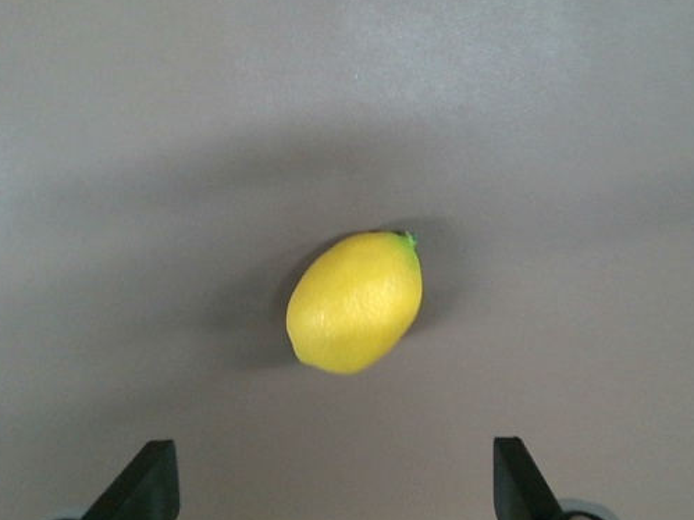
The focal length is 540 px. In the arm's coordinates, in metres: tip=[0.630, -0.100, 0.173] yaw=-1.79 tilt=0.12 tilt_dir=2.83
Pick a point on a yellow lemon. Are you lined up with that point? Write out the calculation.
Yellow lemon: at (355, 302)
Going straight down, the gripper lands at: (350, 311)
Gap right in the picture ≈ 0.002 m
Gap up in the picture ≈ 0.005 m
Picture right, in the arm's axes = (cos(yaw), sin(yaw)) = (cos(-1.79), sin(-1.79)) = (-0.217, -0.976)
Picture up, in the arm's axes = (-sin(yaw), cos(yaw)) = (0.976, -0.217)
Move = gap right · picture right + gap up · picture up = 0.002 · (-0.217, -0.976) + 0.005 · (0.976, -0.217) = (0.004, -0.003) m
Goal = tip + move = (0.630, -0.100) + (0.004, -0.003) = (0.634, -0.103) m
Length of the move = √(0.004² + (-0.003)²) = 0.005 m
Lined up (within 0.02 m)? 0.005 < 0.02, so yes
